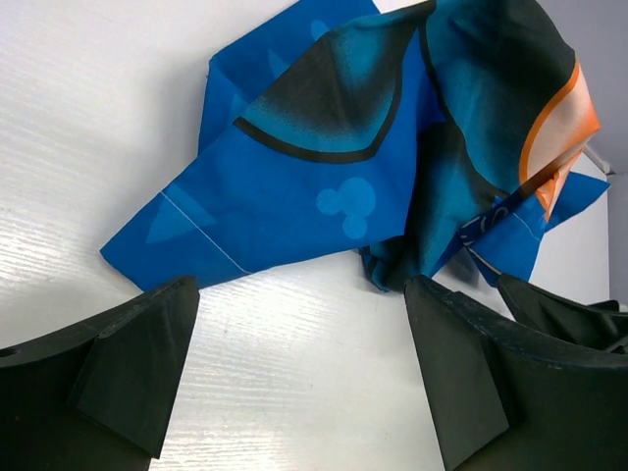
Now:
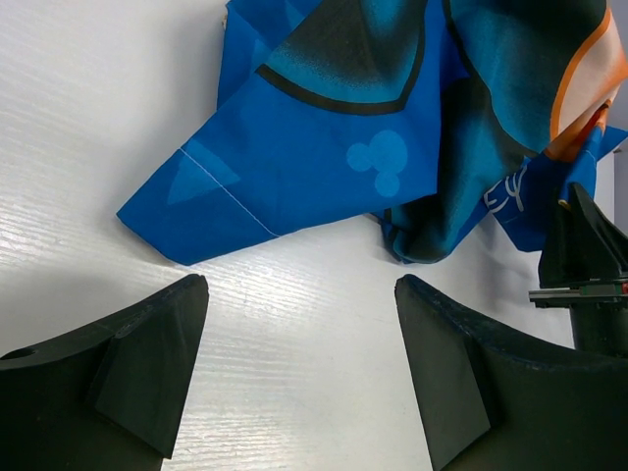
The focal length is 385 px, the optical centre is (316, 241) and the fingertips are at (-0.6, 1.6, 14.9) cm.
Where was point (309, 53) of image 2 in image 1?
[284, 106]
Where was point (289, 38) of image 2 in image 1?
[266, 92]
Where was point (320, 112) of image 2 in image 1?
[292, 160]
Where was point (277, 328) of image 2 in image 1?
[256, 356]
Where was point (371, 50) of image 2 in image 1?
[343, 103]
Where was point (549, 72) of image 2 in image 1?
[519, 120]
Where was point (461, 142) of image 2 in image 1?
[436, 182]
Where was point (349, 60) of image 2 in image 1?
[322, 112]
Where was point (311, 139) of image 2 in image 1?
[283, 186]
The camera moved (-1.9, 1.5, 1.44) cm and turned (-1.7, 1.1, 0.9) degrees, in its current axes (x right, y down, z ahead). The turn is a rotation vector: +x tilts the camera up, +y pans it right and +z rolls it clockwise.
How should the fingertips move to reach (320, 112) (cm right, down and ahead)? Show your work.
Same point in image 1: (292, 160)
Lens distortion: small
Without the rotation = (292, 160) rotated by (1.7, -1.1, -0.9) degrees = (283, 148)
Shift in x = 283 − 320 = -37 px
Pixels from centre = 283 − 316 = -33 px
Depth = (focal length × move right − pixels from centre × move ahead) ÷ shift = (385 × (-1.9) − (-33) × 1.44) ÷ (-37) = (-731.5 − (-47.52)) ÷ (-37) = -683.98 ÷ (-37) = 18.5 cm
Right of the camera = (x − centre x) × depth ÷ focal length = (320 − 316) × 18.5 ÷ 385 = 0.2 cm
Down from the camera = (y − centre y) × depth ÷ focal length = (112 − 241) × 18.5 ÷ 385 = -6.2 cm
Offset = (right, down, depth) − fingertips = (0.2, -6.2, 18.5) − (-0.6, 1.6, 14.9) = (0.8, -7.8, 3.6) cm
Between the fingers? no
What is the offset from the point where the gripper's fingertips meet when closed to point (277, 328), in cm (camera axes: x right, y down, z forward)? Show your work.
Same point in image 1: (256, 356)
Lens distortion: small
Without the rotation = (256, 356) rotated by (1.7, -1.1, -0.9) degrees = (251, 345)
Shift in x = 251 − 277 = -26 px
Pixels from centre = 251 − 316 = -65 px
Depth = (focal length × move right − pixels from centre × move ahead) ÷ shift = (385 × (-1.9) − (-65) × 1.44) ÷ (-26) = (-731.5 − (-93.6)) ÷ (-26) = -637.9 ÷ (-26) = 24.5 cm
Right of the camera = (x − centre x) × depth ÷ focal length = (277 − 316) × 24.5 ÷ 385 = -2.5 cm
Down from the camera = (y − centre y) × depth ÷ focal length = (328 − 241) × 24.5 ÷ 385 = 5.5 cm
Offset = (right, down, depth) − fingertips = (-2.5, 5.5, 24.5) − (-0.6, 1.6, 14.9) = (-1.9, 3.9, 9.6) cm
Between the fingers? no
